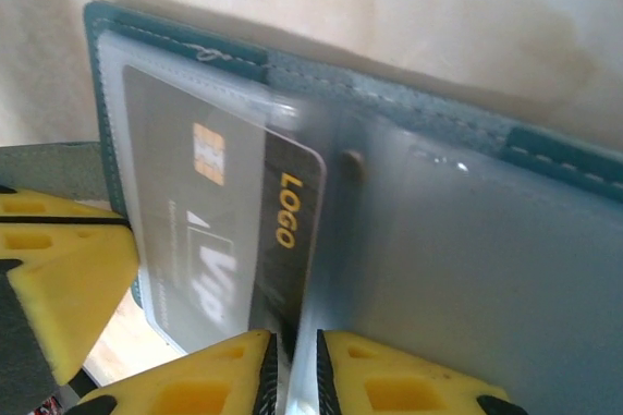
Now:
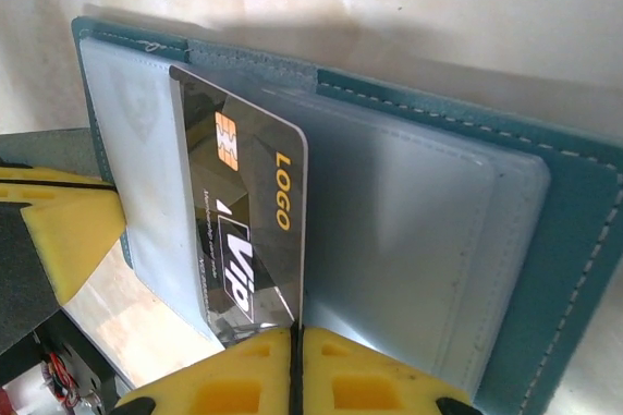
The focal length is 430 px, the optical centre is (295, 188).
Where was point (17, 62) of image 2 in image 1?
[0, 45]
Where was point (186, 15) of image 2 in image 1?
[267, 14]
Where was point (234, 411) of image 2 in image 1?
on the gripper
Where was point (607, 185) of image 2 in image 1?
out of view
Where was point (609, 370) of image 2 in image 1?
out of view
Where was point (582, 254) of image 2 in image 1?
out of view
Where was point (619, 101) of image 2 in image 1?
out of view
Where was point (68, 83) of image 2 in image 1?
[69, 80]
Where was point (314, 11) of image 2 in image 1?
[509, 34]
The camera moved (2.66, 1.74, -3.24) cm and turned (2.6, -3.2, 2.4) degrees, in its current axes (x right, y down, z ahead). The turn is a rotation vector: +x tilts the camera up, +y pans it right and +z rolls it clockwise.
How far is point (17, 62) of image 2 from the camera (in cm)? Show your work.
Same point in image 1: (0, 45)
Lens distortion: small
With the camera's turn undone = (0, 45) rotated by (-2.6, 3.2, -2.4) degrees = (33, 82)
Disparity in y = 82 − 62 = 20 px
Pixels from centre = 82 − 188 = -106 px
Depth = (focal length × move down − pixels from centre × move ahead) ÷ disparity = (430 × 1.74 − (-106) × (-3.24)) ÷ 20 = (748.2 − 343.44) ÷ 20 = 404.76 ÷ 20 = 20.2 cm
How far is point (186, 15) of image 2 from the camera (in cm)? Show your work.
Same point in image 1: (267, 14)
Lens distortion: small
With the camera's turn undone = (267, 14) rotated by (-2.6, 3.2, -2.4) degrees = (285, 38)
Disparity in x = 285 − 186 = 99 px
Pixels from centre = 285 − 295 = -10 px
Depth = (focal length × move right − pixels from centre × move ahead) ÷ disparity = (430 × 2.66 − (-10) × (-3.24)) ÷ 99 = (1143.8 − 32.4) ÷ 99 = 1111.4 ÷ 99 = 11.2 cm
